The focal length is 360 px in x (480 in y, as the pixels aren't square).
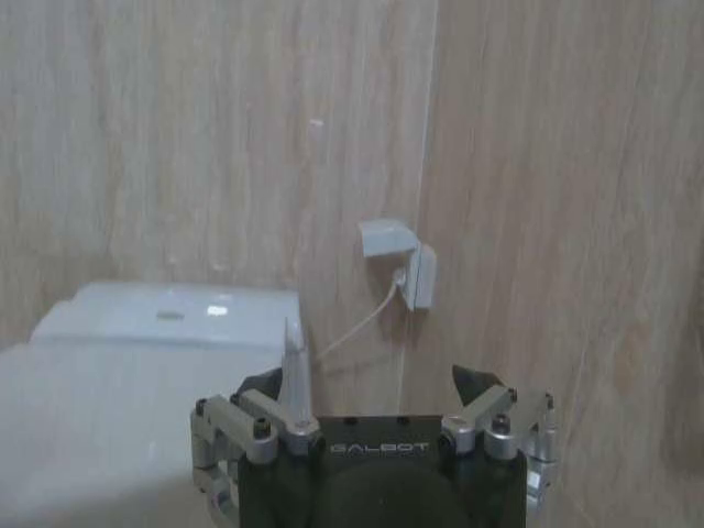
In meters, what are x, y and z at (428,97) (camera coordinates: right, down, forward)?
(0.169, -0.299, 0.826)

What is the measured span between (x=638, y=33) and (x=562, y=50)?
0.330 ft

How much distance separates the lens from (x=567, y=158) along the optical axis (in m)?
0.40

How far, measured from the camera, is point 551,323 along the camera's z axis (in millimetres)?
409

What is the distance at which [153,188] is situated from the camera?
0.78 m

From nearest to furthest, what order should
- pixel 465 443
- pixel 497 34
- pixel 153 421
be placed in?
1. pixel 465 443
2. pixel 153 421
3. pixel 497 34

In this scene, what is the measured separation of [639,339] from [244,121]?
740 mm

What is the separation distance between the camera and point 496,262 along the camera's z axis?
525 mm

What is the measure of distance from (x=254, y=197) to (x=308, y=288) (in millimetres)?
202

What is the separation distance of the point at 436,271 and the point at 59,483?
24.49 inches

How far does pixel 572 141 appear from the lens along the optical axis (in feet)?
1.29

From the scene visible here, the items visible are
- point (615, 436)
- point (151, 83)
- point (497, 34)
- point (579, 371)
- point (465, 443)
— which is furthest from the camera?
point (151, 83)

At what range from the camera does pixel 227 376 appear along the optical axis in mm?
509

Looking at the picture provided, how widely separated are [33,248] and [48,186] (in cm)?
11.0

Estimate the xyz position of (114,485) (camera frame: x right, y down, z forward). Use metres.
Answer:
(-0.268, 0.181, 0.397)

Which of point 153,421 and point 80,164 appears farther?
point 80,164

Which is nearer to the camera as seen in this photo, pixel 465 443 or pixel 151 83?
pixel 465 443

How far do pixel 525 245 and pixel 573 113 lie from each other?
128 mm

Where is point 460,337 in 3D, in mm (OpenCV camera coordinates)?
(182, 87, 620)

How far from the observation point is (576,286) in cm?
37.6

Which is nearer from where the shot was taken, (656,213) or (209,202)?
(656,213)

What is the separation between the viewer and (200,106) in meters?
0.77

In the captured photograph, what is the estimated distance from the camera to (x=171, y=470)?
0.41 metres
